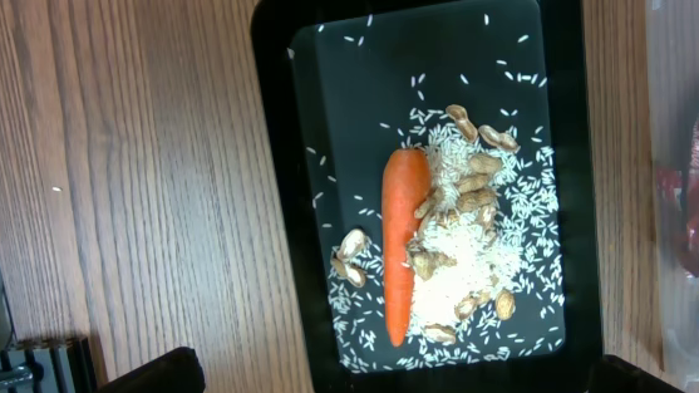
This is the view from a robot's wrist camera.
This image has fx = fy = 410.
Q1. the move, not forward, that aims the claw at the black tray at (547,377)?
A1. 11.0 cm to the right and 15.5 cm down.

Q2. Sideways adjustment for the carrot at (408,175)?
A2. Estimate: 0.8 cm to the right.

